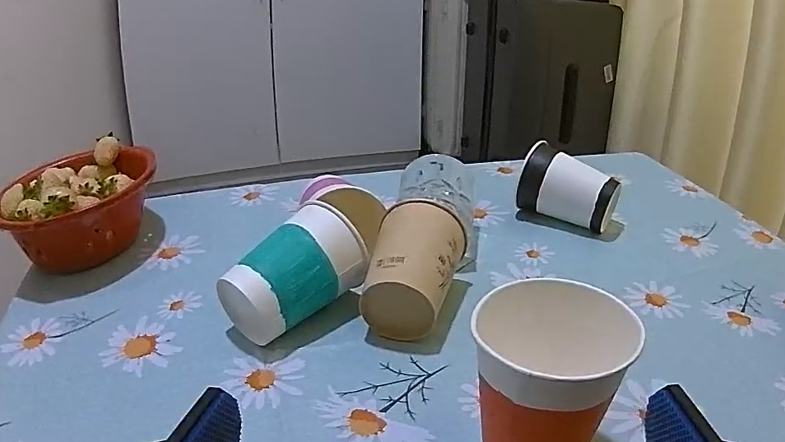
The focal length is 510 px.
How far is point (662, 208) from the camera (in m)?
0.552
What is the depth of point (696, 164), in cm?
114.6
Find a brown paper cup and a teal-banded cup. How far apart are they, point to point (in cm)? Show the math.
Brown paper cup: pixel (423, 240), depth ≈ 34.6 cm
Teal-banded cup: pixel (313, 259), depth ≈ 32.7 cm
Difference in the image plane ≈ 7.3 cm
Depth difference = 34.6 − 32.7 = 1.9 cm
Total distance = √(difference in the image plane² + depth difference²) = √(7.3² + 1.9²) = 7.5 cm
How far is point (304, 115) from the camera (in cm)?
160.5
